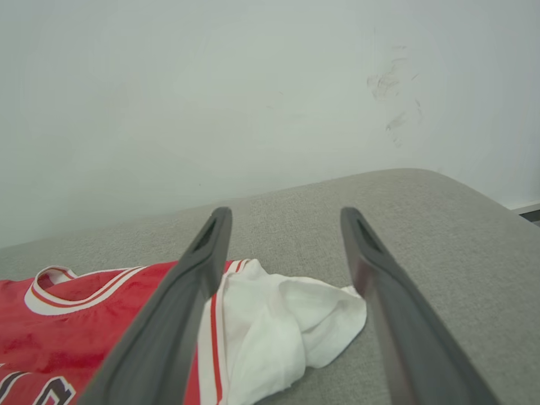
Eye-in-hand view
3D dist the spot at (509, 361) to the plain pale wall at (204, 85) (meters): 0.544
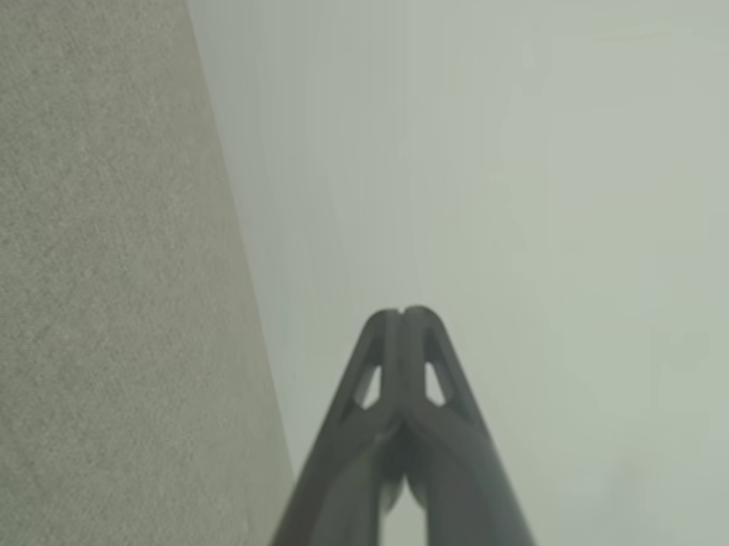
3D dist the spot at (496, 118) to the spot at (585, 330) (meters): 0.299
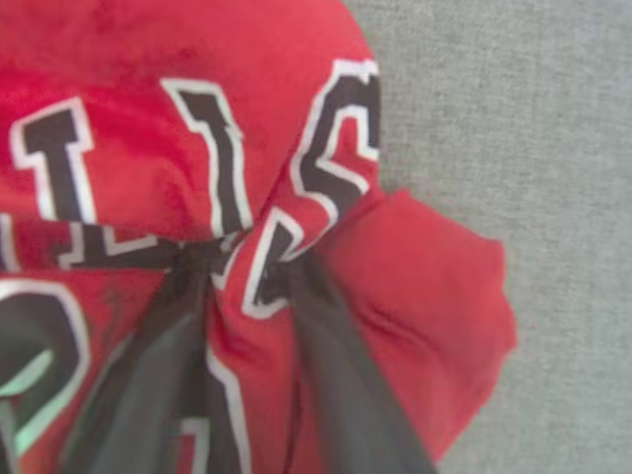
3D dist the spot at (589, 337) to the spot at (516, 26) (meters): 0.088
